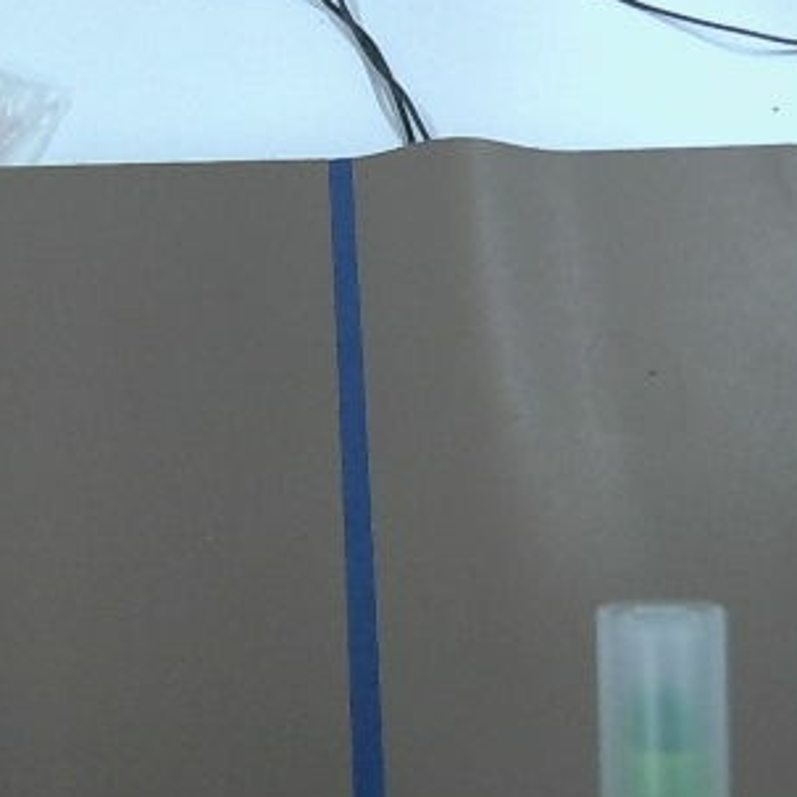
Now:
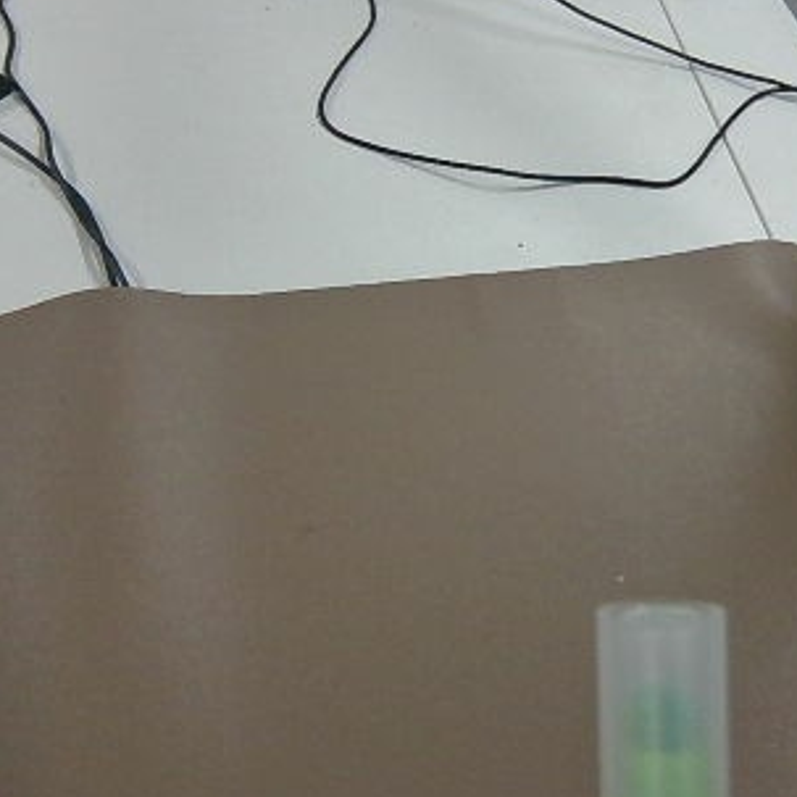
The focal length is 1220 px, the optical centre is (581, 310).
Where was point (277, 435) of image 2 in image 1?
[616, 286]
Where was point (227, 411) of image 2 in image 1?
[571, 262]
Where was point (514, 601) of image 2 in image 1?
out of view
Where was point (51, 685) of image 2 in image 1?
[450, 493]
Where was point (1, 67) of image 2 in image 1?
out of view
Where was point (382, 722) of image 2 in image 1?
[730, 546]
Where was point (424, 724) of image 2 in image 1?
[765, 551]
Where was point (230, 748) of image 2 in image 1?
[604, 558]
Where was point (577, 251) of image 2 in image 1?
out of view
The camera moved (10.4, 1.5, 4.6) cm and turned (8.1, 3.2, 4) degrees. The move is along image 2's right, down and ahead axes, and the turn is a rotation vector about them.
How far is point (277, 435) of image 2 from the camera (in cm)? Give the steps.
Match in image 1: (616, 286)
Lens distortion: small
With the camera's turn undone = (616, 286) rotated by (-8.1, -3.2, -4) degrees = (552, 459)
Parallax in x = 552 - 277 = 275 px
Pixels from centre = 552 - 581 = -29 px
Depth = (focal length × move right - pixels from centre × move ahead) / parallax = (1220 × 10.4 - (-29) × 4.6) / 275 = (12688 - (-133.4)) / 275 = 12821.4 / 275 = 46.6 cm
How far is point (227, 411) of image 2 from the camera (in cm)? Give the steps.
Match in image 1: (571, 262)
Lens distortion: small
With the camera's turn undone = (571, 262) rotated by (-8.1, -3.2, -4) degrees = (505, 438)
Parallax in x = 505 - 227 = 278 px
Pixels from centre = 505 - 581 = -76 px
Depth = (focal length × move right - pixels from centre × move ahead) / parallax = (1220 × 10.4 - (-76) × 4.6) / 278 = (12688 - (-349.6)) / 278 = 13037.6 / 278 = 46.9 cm
